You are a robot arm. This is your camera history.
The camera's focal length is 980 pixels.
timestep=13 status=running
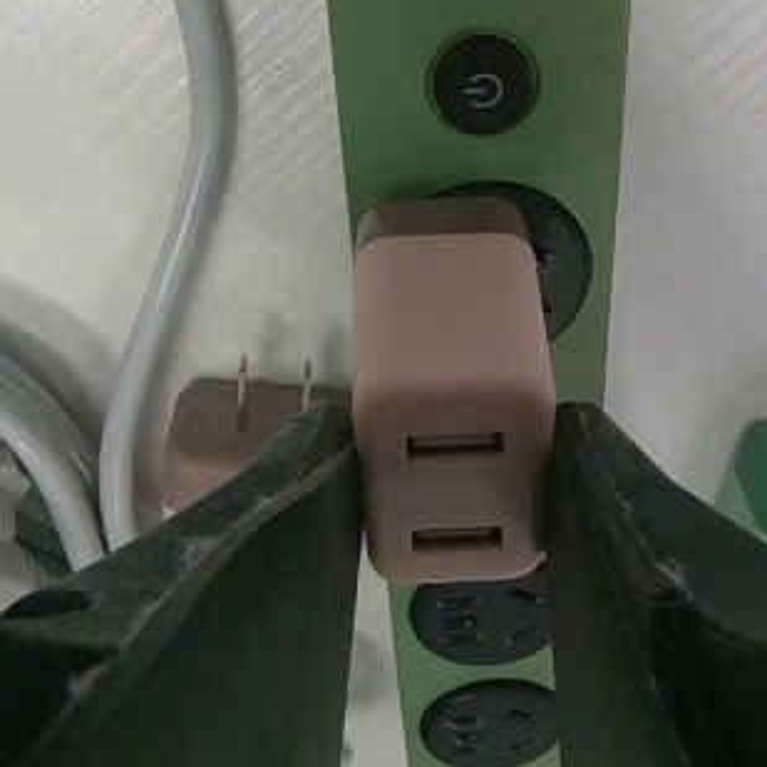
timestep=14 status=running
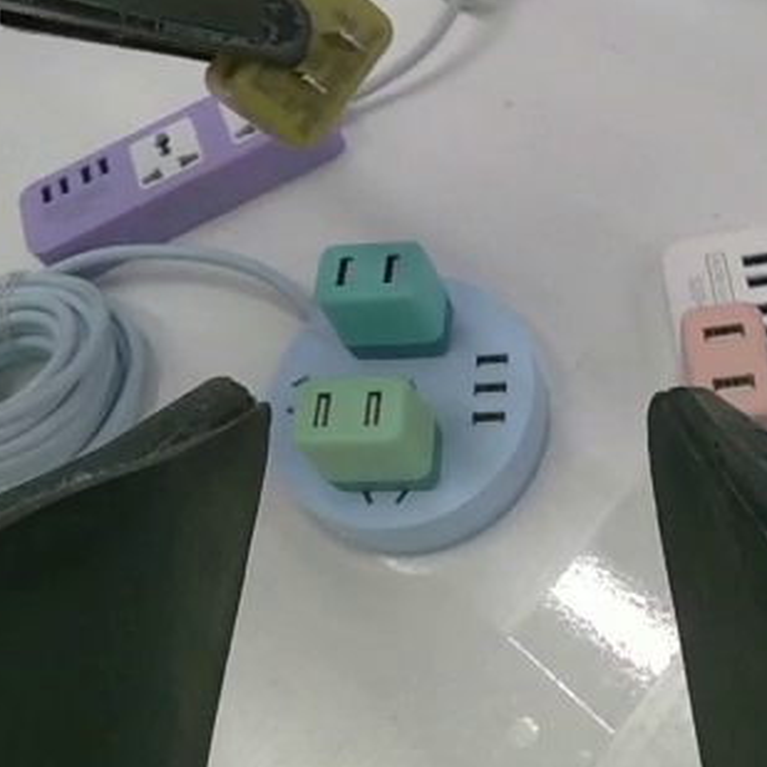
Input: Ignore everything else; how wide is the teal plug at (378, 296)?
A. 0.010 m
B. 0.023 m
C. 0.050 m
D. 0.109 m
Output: C
